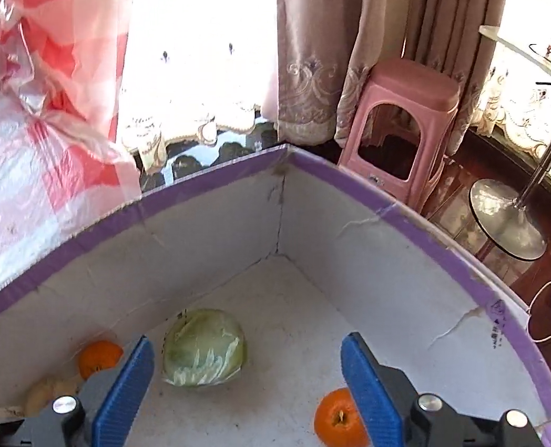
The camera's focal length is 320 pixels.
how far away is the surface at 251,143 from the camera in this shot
119.4 cm
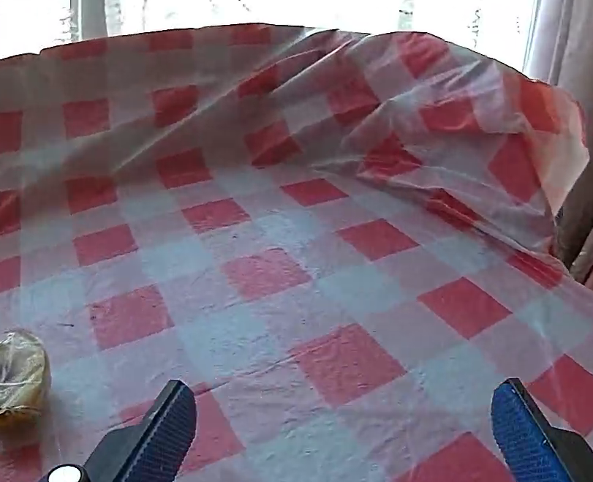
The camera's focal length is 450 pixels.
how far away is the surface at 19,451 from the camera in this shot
20.5 cm
